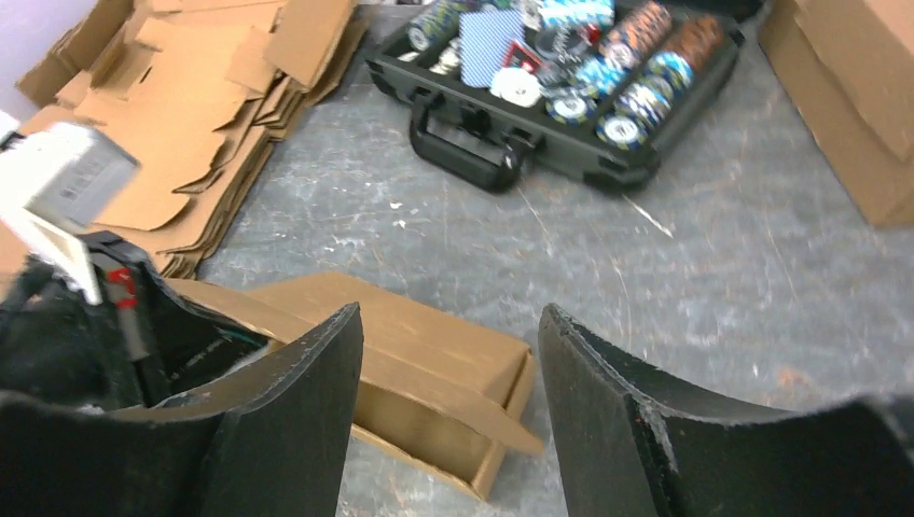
- What is the projected distance from the fingertips to the box @ column 835, row 43 along the approach direction? A rough figure will do. Reply in plain English.
- The remaining forward travel before the fingers are even with the box @ column 835, row 43 is 294 millimeters.
- Tell me the sideways distance I'd have to cover to line up with the box @ column 835, row 43. A rough figure will do. Reply in plain English.
- Laterally, the box @ column 835, row 43 lies away from the gripper tips by 312 millimeters to the right.
